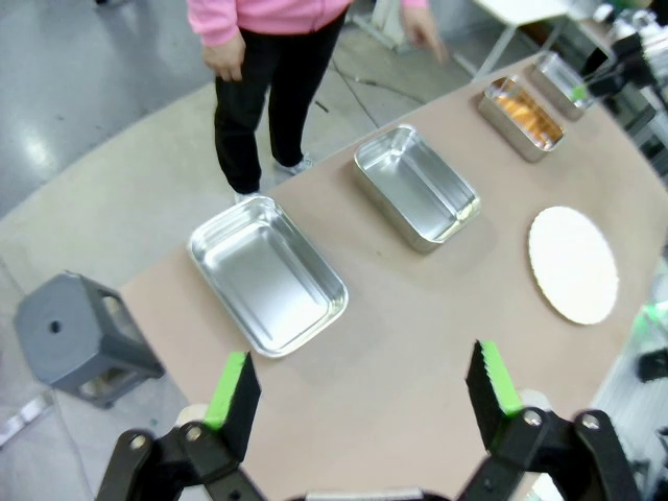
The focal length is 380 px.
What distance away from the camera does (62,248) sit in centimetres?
132.4

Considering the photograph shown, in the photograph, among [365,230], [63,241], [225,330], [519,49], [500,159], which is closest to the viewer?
[225,330]

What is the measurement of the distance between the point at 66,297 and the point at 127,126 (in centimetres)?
108.1

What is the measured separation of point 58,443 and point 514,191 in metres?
1.620

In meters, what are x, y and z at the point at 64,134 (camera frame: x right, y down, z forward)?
(-1.358, -0.614, 1.497)

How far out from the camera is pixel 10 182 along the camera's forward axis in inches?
53.28

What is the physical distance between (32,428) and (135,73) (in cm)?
178.5

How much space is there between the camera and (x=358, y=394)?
1.505 ft

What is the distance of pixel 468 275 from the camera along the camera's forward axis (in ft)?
1.799

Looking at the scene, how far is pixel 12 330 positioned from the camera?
112.3cm

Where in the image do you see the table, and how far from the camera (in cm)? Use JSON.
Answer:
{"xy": [418, 334], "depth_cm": 50.1}

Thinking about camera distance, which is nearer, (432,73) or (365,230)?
(365,230)

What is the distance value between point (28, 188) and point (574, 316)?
2080 millimetres

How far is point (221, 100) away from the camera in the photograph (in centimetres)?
97.2

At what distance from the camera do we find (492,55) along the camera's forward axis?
1.299 meters

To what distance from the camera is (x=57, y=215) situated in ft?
4.491

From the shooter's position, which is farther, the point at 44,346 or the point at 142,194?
the point at 142,194

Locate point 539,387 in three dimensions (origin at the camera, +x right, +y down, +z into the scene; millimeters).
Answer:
(316, 203, 500)
